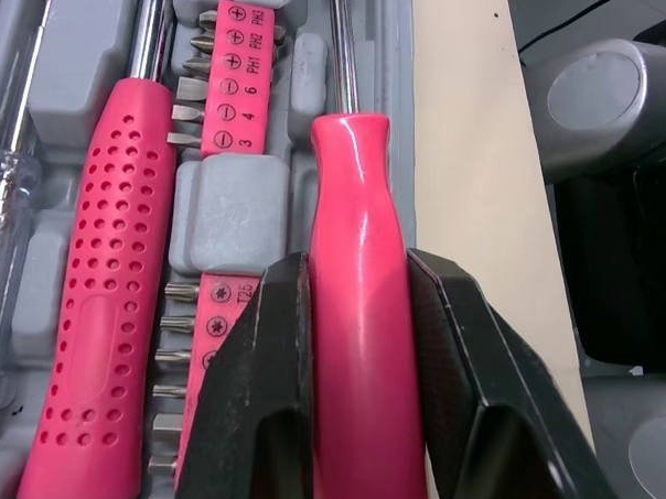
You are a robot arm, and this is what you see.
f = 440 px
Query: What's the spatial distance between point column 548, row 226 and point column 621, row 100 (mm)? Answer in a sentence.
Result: It's about 193 mm.
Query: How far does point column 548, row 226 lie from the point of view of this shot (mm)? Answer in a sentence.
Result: Point column 548, row 226 sits about 141 mm away.
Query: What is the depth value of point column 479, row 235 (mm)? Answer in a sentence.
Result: That's 137 mm.
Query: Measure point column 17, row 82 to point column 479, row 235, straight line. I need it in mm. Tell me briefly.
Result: approx 136 mm
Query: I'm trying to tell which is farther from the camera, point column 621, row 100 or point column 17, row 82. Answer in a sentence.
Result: I'd go with point column 621, row 100.
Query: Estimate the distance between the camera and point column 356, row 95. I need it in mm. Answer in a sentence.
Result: The camera is 115 mm from point column 356, row 95.
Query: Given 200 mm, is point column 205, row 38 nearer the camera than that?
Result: Yes
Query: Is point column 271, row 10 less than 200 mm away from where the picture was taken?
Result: Yes
